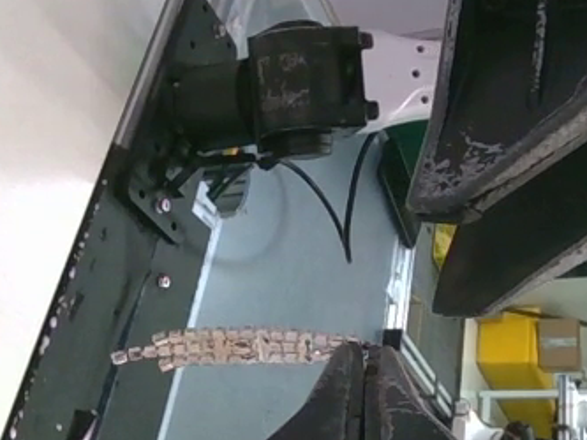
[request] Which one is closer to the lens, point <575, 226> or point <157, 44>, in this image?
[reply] Looks like point <575, 226>.
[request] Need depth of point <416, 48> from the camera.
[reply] 51.6 centimetres, roughly.
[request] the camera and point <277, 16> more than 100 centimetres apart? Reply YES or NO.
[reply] NO.
